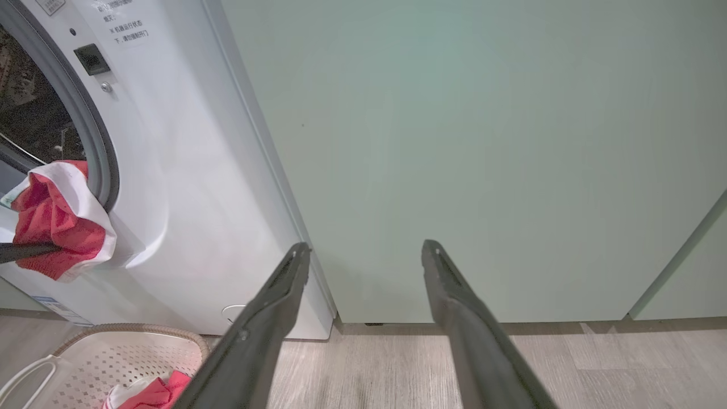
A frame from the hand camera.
the washing machine located at <187, 170> z distance from camera: 10.4 inches
the spot at pixel <651, 289> z distance from camera: 13.1 inches
the spot at pixel <252, 119> z distance from camera: 9.4 inches
the spot at pixel <338, 197> z distance from camera: 10.9 inches
the spot at pixel <349, 187> z distance from camera: 10.5 inches
the spot at pixel <91, 88> z distance from camera: 9.4 inches
